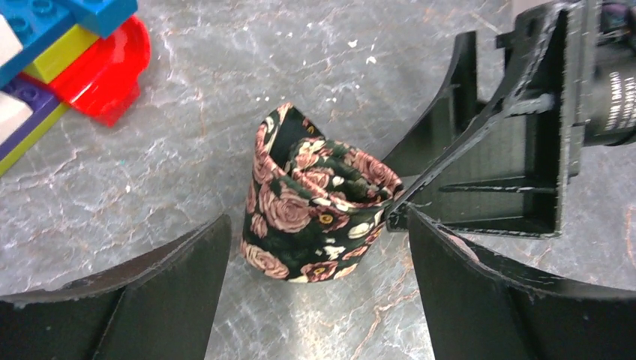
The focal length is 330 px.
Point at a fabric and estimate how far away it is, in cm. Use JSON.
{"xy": [295, 200], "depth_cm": 16.3}
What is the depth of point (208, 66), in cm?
25.6
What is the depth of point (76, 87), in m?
0.191
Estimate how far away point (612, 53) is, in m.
0.163
